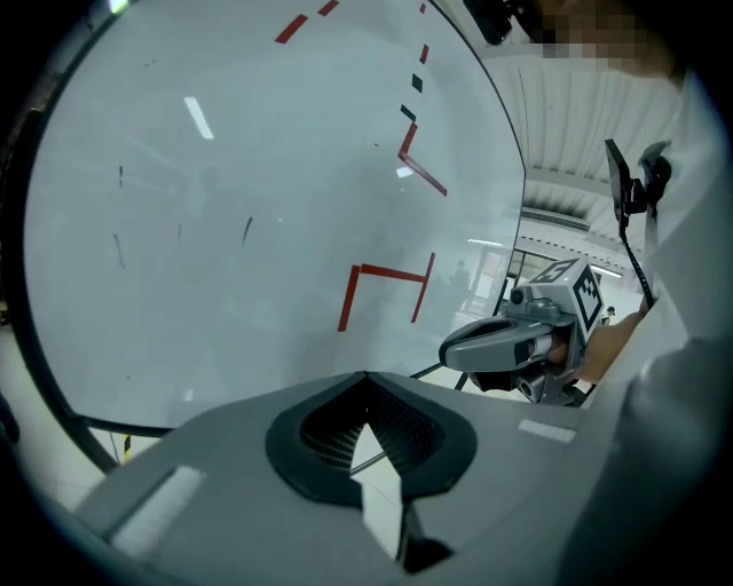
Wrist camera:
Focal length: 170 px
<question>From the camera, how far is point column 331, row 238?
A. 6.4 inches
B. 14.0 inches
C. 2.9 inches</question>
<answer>A</answer>
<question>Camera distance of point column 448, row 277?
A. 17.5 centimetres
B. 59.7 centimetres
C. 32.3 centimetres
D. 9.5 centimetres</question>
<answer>C</answer>
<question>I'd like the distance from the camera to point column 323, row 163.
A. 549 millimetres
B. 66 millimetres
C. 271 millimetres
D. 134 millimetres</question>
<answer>D</answer>
